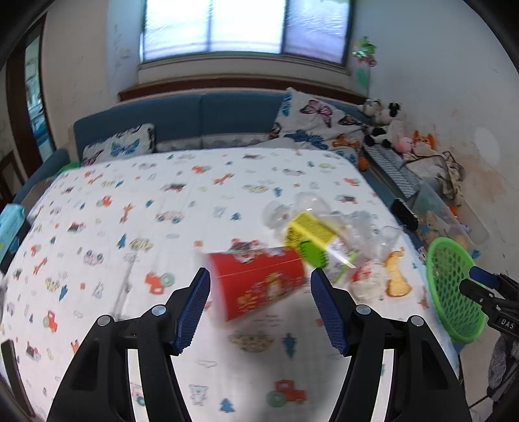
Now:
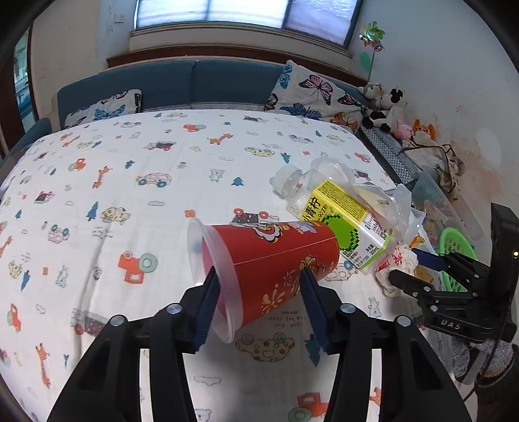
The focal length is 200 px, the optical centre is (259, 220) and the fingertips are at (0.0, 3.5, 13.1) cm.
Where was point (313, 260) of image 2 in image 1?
[279, 275]
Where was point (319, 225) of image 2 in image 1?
[289, 250]
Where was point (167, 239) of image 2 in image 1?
[181, 263]
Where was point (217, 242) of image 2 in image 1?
[209, 264]
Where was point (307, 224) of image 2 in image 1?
[278, 249]
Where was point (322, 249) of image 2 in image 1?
[287, 268]
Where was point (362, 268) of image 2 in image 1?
[337, 282]
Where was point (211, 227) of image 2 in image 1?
[206, 254]
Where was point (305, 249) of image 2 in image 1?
[271, 268]
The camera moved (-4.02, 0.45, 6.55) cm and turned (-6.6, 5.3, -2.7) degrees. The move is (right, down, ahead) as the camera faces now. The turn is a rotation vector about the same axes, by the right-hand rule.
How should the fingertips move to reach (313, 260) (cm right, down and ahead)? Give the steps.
In image 1: (279, 275)
Lens distortion: small
Without the rotation = (279, 275) rotated by (6.6, -5.3, 2.7) degrees = (258, 251)
Disparity in x = 258 - 313 = -55 px
Pixels from centre = 258 - 259 = -1 px
Depth = (focal length × move right - pixels from centre × move ahead) / disparity = (200 × (-4.02) - (-1) × 6.55) / (-55) = (-804 - (-6.55)) / (-55) = -797.45 / (-55) = 14.5 cm
Right of the camera ≈ 4.1 cm
Down from the camera ≈ 3.0 cm
Offset = (right, down, depth) - fingertips = (4.1, 3.0, 14.5) - (0.0, 3.5, 13.1) = (4.1, -0.5, 1.4) cm
If I closed now, would that point be between the fingertips? maybe
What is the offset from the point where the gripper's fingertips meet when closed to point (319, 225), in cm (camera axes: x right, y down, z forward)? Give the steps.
In image 1: (289, 250)
Lens distortion: small
Without the rotation = (289, 250) rotated by (6.6, -5.3, 2.7) degrees = (269, 227)
Disparity in x = 269 - 319 = -50 px
Pixels from centre = 269 - 259 = 10 px
Depth = (focal length × move right - pixels from centre × move ahead) / disparity = (200 × (-4.02) - 10 × 6.55) / (-50) = (-804 - 65.5) / (-50) = -869.5 / (-50) = 17.4 cm
Right of the camera ≈ 5.4 cm
Down from the camera ≈ 0.4 cm
Offset = (right, down, depth) - fingertips = (5.4, 0.4, 17.4) - (0.0, 3.5, 13.1) = (5.4, -3.1, 4.3) cm
If I closed now, would that point be between the fingertips? no
